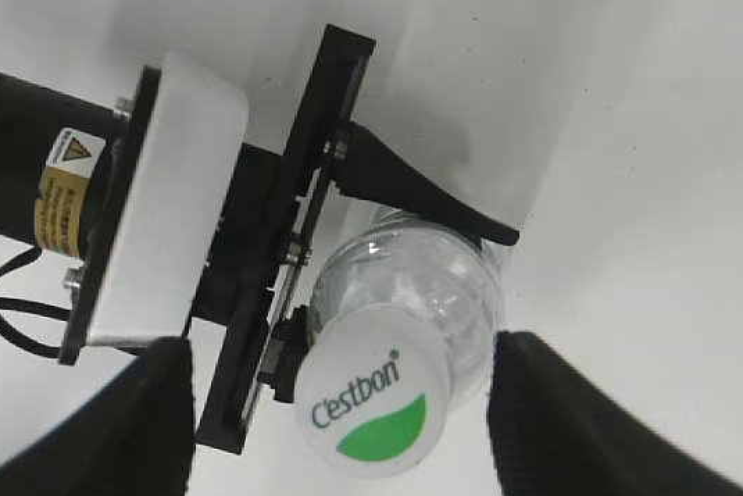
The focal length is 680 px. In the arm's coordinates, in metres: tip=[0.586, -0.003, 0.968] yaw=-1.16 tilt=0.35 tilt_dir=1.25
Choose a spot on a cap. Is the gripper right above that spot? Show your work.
Cap: pixel (372, 388)
Where the gripper would land: (364, 350)
Gap right in the image ≈ 0.002 m
Gap up in the image ≈ -0.007 m
Image right, in the arm's axes = (cos(yaw), sin(yaw)) = (cos(-1.16), sin(-1.16)) = (0.399, -0.917)
Image up, in the arm's axes = (-sin(yaw), cos(yaw)) = (0.917, 0.399)
Move = gap right × image right + gap up × image up = 0.002 × (0.399, -0.917) + (-0.007) × (0.917, 0.399) = (-0.006, -0.005) m
Goal = tip + move = (0.586, -0.003) + (-0.006, -0.005) = (0.580, -0.008) m
Length of the move = √((-0.006)² + (-0.005)²) = 0.008 m
Lined up (within 0.02 m)? 0.008 < 0.02, so yes
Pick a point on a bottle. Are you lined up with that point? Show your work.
Bottle: pixel (404, 321)
Where the gripper would land: (364, 350)
Gap right in the image ≈ 0.007 m
Gap up in the image ≈ 0.004 m
Image right, in the arm's axes = (cos(yaw), sin(yaw)) = (cos(-1.16), sin(-1.16)) = (0.399, -0.917)
Image up, in the arm's axes = (-sin(yaw), cos(yaw)) = (0.917, 0.399)
Move = gap right × image right + gap up × image up = 0.007 × (0.399, -0.917) + 0.004 × (0.917, 0.399) = (0.006, -0.005) m
Goal = tip + move = (0.586, -0.003) + (0.006, -0.005) = (0.592, -0.008) m
Length of the move = √(0.006² + (-0.005)²) = 0.008 m
Lined up (within 0.02 m)? 0.008 < 0.02, so yes
